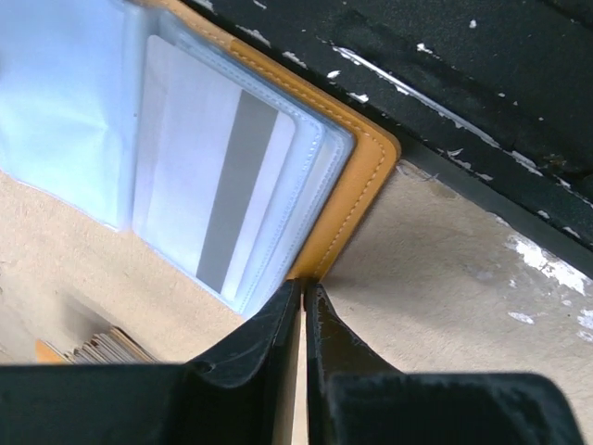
Tell me if the spot at pixel (526, 366) is farther away than the spot at pixel (506, 194). (Y/N)
Y.

Tell me if the spot at pixel (157, 212) is farther away than the spot at pixel (369, 255). (Y/N)
Y.

Tell me if the spot at pixel (309, 191) is farther away than the spot at pixel (144, 247). (Y/N)
N.

Say the depth of the spot at pixel (388, 81). Roughly is fine.
About 102 mm.

How far would I have to move to get from the spot at pixel (309, 191) to the spot at pixel (144, 247) in a straight line? Roughly is fine.
105 mm or so.

If I drew a straight line from the spot at pixel (526, 366) to the spot at pixel (506, 194), how long would it be? Roughly is fine.
Close to 66 mm.

Say how far the spot at pixel (157, 212) is from the spot at pixel (369, 255). Roughly is fine.
They're about 88 mm apart.

